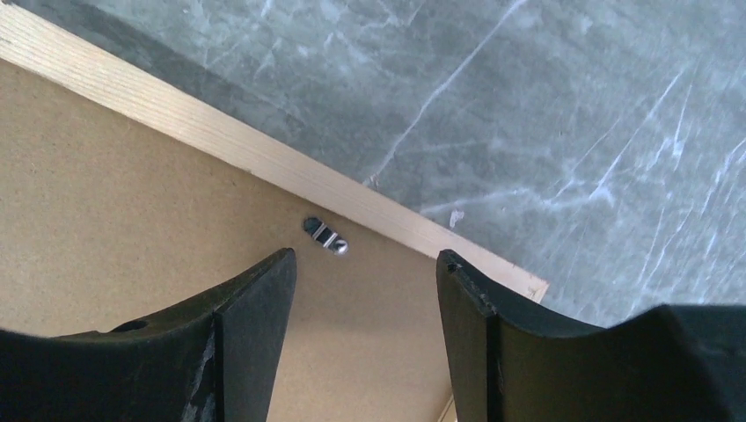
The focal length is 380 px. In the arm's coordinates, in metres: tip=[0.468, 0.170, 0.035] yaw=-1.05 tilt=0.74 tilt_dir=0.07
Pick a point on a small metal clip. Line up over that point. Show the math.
Small metal clip: at (317, 229)
Where the gripper would land: (349, 241)
Gap right in the picture ~ -0.014 m
Gap up in the picture ~ 0.008 m
Picture right, in the arm's axes = (cos(yaw), sin(yaw)) = (cos(-1.05), sin(-1.05)) = (0.498, -0.867)
Picture up, in the arm's axes = (-sin(yaw), cos(yaw)) = (0.867, 0.498)
Move = gap right * picture right + gap up * picture up = -0.014 * (0.498, -0.867) + 0.008 * (0.867, 0.498) = (0.000, 0.016) m
New position = tip + move = (0.468, 0.170) + (0.000, 0.016) = (0.468, 0.186) m
Distance to move = sqrt(0.000**2 + 0.016**2) = 0.016 m
Lined up to begin with (within 0.02 m)? 0.016 < 0.02, so yes
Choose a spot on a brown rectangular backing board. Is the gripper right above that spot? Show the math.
Brown rectangular backing board: at (138, 221)
Where the gripper would land: (349, 241)
Gap right in the picture ~ -0.078 m
Gap up in the picture ~ 0.016 m
Picture right, in the arm's axes = (cos(yaw), sin(yaw)) = (cos(-1.05), sin(-1.05)) = (0.498, -0.867)
Picture up, in the arm's axes = (-sin(yaw), cos(yaw)) = (0.867, 0.498)
Move = gap right * picture right + gap up * picture up = -0.078 * (0.498, -0.867) + 0.016 * (0.867, 0.498) = (-0.025, 0.076) m
New position = tip + move = (0.468, 0.170) + (-0.025, 0.076) = (0.443, 0.246) m
Distance to move = sqrt((-0.025)**2 + 0.076**2) = 0.080 m
Lined up (within 0.02 m)? 0.080 >= 0.02, so no
